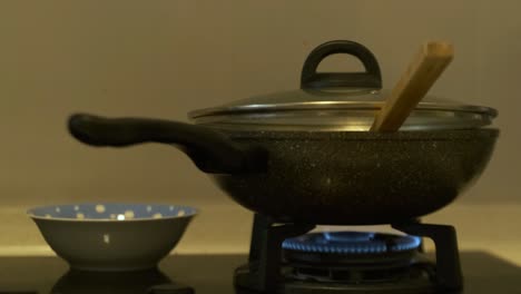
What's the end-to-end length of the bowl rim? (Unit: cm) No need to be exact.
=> Approx. 19 cm.
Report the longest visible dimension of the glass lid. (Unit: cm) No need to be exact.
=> Approx. 29 cm.
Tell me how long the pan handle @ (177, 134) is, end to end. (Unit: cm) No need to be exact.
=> Approx. 18 cm.
